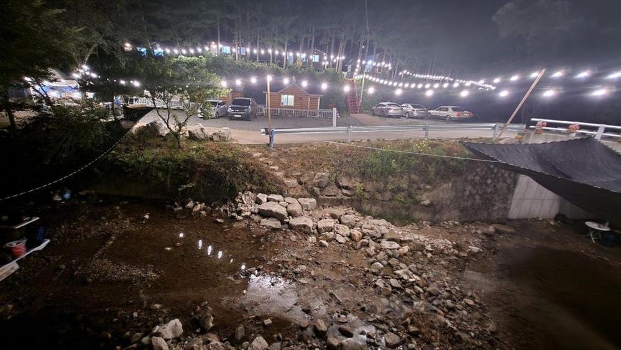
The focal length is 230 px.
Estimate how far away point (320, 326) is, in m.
4.102
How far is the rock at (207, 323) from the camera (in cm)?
395.1
